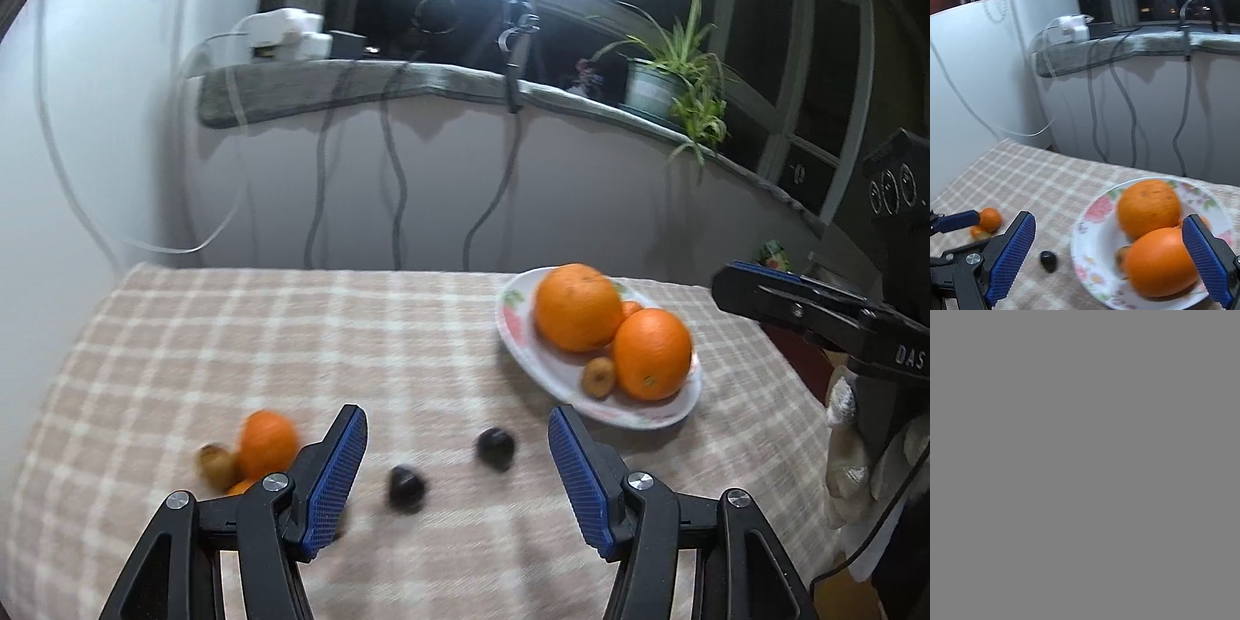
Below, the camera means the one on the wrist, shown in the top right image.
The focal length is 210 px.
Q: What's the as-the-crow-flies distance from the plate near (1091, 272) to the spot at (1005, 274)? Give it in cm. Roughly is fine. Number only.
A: 14
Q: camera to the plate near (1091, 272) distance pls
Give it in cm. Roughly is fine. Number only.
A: 19
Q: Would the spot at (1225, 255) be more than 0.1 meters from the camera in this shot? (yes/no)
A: no
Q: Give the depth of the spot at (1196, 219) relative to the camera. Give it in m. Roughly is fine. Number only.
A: 0.10
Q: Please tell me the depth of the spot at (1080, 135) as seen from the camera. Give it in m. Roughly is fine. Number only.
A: 0.65
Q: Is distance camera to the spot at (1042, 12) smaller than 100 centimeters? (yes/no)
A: yes
